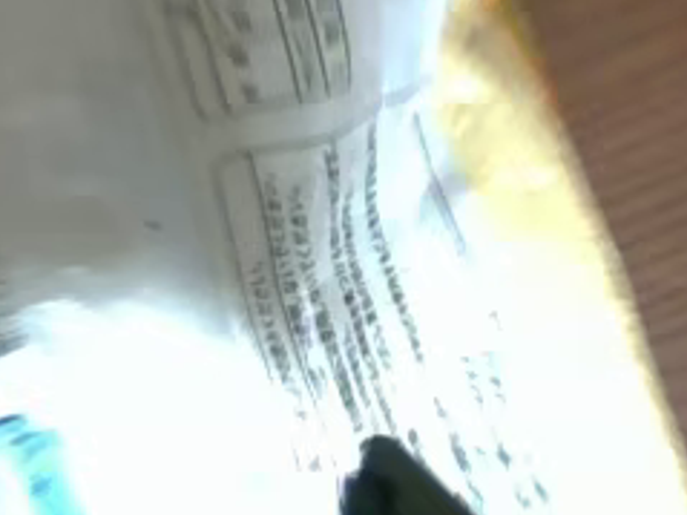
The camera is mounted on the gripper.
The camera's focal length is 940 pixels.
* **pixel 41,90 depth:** 10 centimeters
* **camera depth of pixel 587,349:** 13 centimeters
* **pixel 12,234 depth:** 11 centimeters
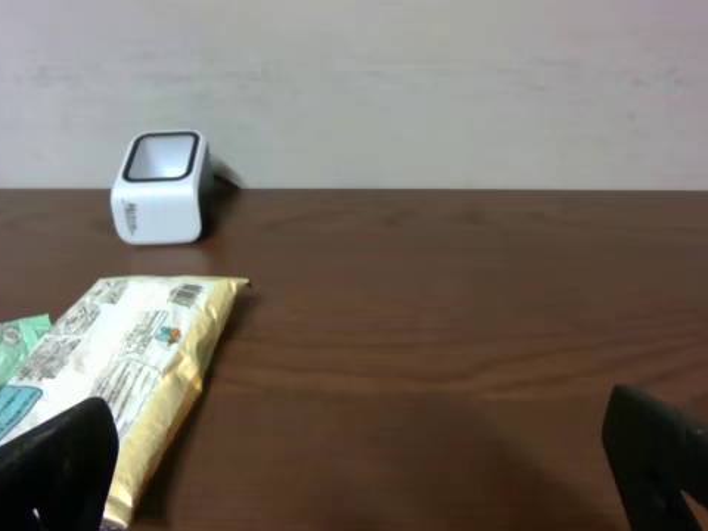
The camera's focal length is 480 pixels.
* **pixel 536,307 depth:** 39 centimeters
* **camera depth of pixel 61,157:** 60 centimeters
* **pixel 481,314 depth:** 38 centimeters
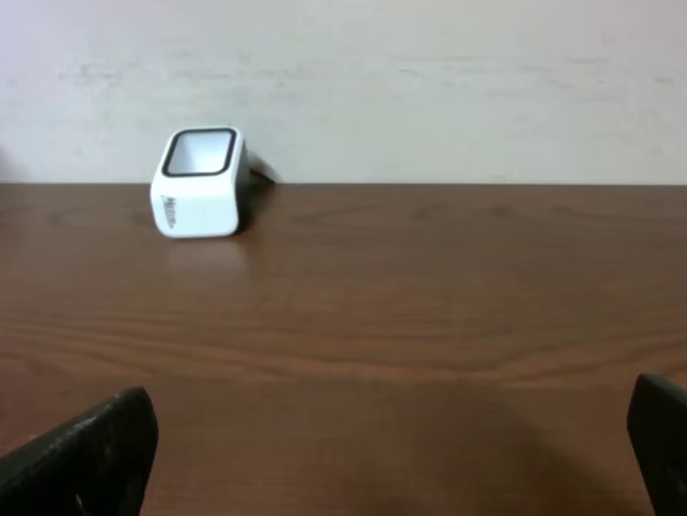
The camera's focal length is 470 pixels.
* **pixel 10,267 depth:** 49 centimeters
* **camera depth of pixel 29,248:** 52 centimeters
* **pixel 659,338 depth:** 32 centimeters
